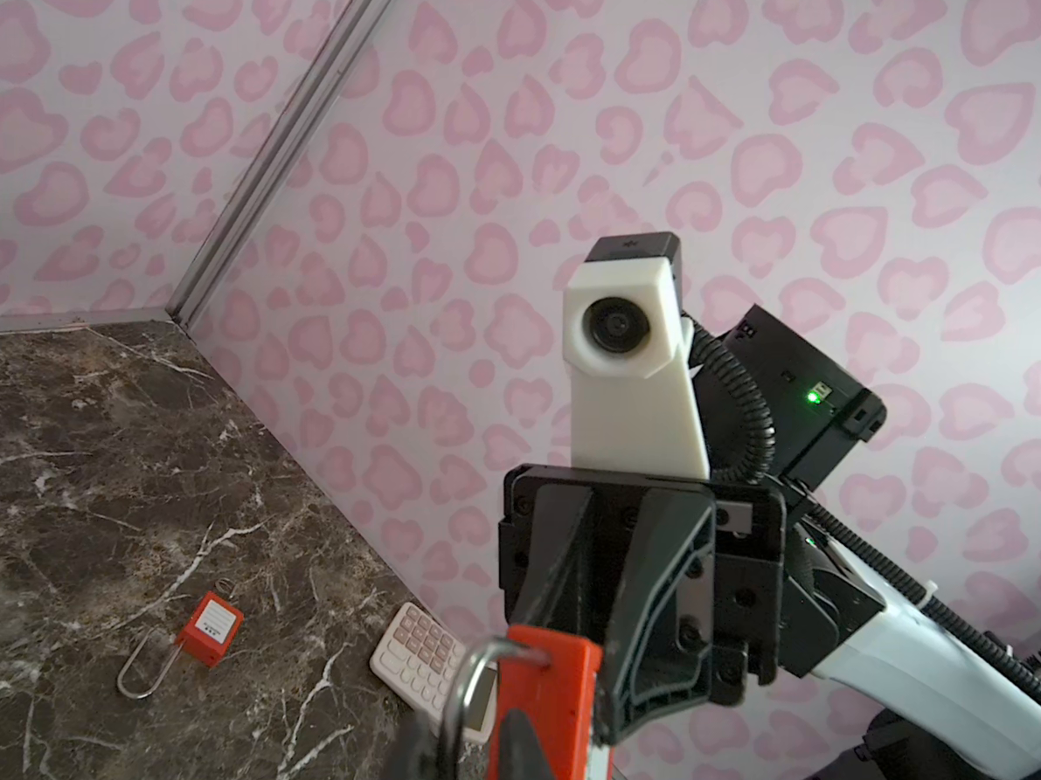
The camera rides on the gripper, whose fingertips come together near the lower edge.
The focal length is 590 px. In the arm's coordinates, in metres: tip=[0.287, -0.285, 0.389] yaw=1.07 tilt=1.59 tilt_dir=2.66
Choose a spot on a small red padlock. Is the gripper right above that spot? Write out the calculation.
Small red padlock: pixel (551, 689)
Going straight down, the gripper lands: below the image
Error right in the image: about 0.032 m
Error up in the image: about 0.031 m
Image right, in the arm's axes = (cos(yaw), sin(yaw)) = (cos(1.07), sin(1.07)) = (0.480, 0.877)
Image up, in the arm's axes = (-sin(yaw), cos(yaw)) = (-0.877, 0.480)
Move = error right * image right + error up * image up = 0.032 * (0.480, 0.877) + 0.031 * (-0.877, 0.480) = (-0.012, 0.043) m
Target = tip + move = (0.287, -0.285) + (-0.012, 0.043) = (0.275, -0.242) m
Length of the move = sqrt((-0.012)^2 + 0.043^2) = 0.045 m
Lined up (within 0.02 m)? 0.045 >= 0.02, so no
